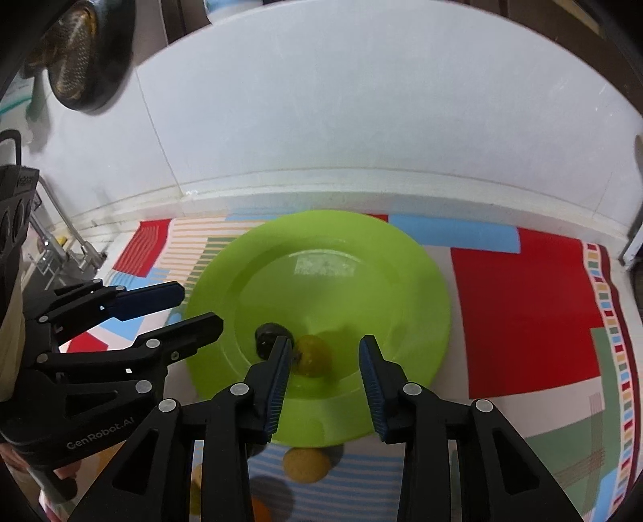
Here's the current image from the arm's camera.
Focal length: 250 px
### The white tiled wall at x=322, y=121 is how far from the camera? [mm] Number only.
202

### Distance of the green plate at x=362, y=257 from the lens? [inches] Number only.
8.8

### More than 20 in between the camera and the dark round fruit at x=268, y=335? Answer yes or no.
no

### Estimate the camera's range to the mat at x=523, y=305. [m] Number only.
0.177

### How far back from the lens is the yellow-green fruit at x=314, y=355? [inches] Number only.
6.0

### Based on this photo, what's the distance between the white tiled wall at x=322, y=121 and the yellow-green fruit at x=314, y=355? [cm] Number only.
20.4

